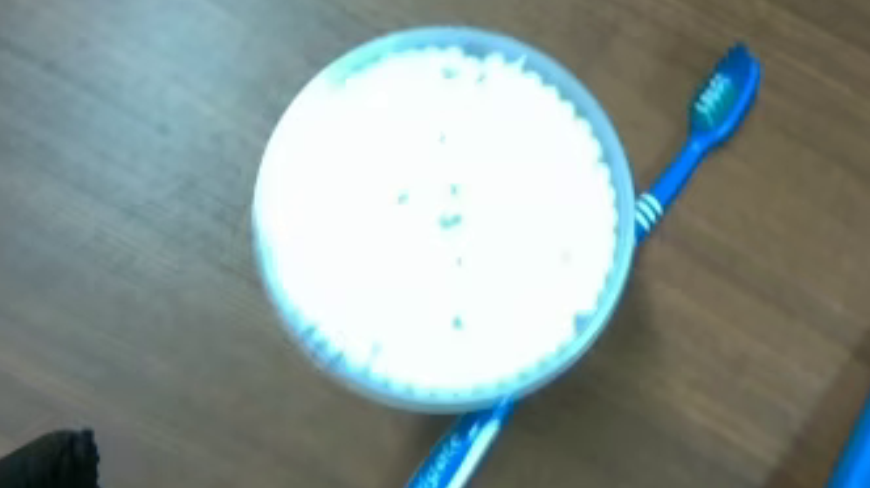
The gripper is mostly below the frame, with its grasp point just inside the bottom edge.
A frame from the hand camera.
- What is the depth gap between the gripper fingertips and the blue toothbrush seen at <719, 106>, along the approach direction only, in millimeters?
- 177 mm ahead.
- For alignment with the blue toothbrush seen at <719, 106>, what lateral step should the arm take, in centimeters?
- 6.4 cm to the right or so.
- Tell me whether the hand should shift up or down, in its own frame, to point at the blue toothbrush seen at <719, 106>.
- The gripper should go down.
